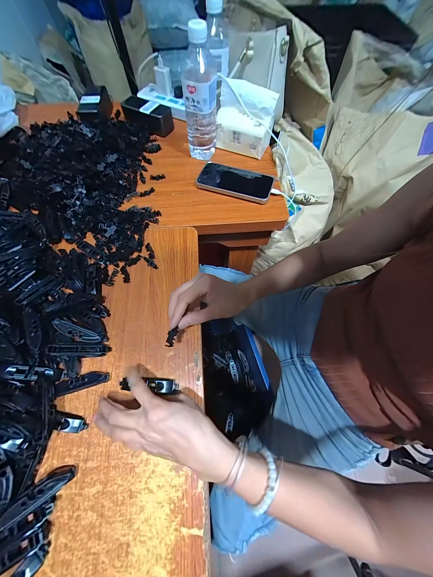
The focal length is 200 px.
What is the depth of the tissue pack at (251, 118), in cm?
48.4
